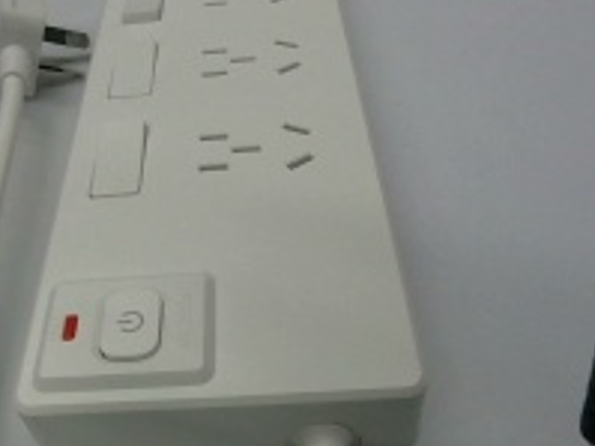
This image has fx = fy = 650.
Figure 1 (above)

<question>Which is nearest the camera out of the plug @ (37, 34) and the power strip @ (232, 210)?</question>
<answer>the power strip</answer>
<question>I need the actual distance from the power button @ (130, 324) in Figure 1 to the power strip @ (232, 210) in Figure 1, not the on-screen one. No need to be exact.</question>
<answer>4 cm</answer>
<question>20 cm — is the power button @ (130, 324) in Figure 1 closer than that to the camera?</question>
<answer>yes</answer>
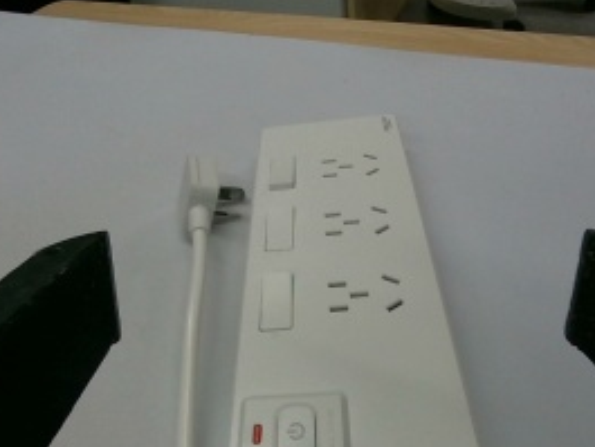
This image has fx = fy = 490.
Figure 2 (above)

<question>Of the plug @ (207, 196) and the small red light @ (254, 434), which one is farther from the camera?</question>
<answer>the plug</answer>
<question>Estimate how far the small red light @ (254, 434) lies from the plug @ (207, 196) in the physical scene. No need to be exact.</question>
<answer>13 cm</answer>
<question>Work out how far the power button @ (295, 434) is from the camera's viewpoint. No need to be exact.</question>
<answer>17 cm</answer>
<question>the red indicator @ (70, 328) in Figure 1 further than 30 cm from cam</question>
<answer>no</answer>
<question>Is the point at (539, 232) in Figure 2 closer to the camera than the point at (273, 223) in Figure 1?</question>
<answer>no</answer>
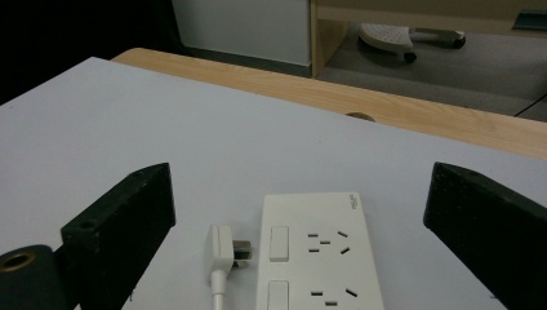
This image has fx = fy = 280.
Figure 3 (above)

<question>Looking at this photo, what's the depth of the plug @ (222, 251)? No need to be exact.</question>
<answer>21 cm</answer>
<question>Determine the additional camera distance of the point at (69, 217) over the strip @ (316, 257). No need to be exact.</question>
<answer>8 cm</answer>
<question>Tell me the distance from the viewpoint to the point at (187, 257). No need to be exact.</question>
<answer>24 cm</answer>
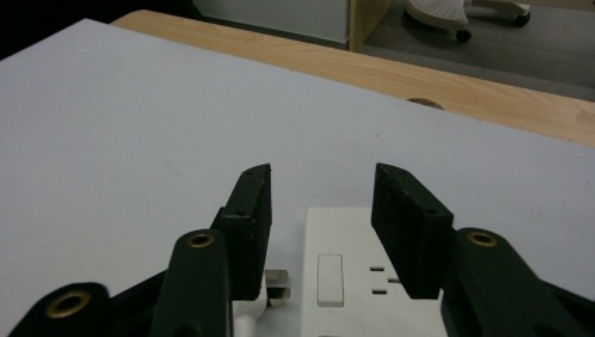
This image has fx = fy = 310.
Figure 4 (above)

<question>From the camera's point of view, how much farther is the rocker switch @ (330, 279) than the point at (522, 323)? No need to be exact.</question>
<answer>12 cm</answer>
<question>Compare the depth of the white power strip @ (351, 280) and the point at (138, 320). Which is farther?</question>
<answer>the white power strip @ (351, 280)</answer>
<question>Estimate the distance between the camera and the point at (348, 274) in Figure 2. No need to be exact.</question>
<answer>22 cm</answer>
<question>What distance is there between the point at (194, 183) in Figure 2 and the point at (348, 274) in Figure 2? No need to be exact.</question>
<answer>10 cm</answer>
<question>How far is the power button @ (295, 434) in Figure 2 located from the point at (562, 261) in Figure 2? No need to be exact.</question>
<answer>16 cm</answer>
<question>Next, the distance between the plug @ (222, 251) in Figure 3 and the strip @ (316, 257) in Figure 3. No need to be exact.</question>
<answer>7 cm</answer>
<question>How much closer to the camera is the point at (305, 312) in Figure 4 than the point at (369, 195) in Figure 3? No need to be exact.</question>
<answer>11 cm</answer>
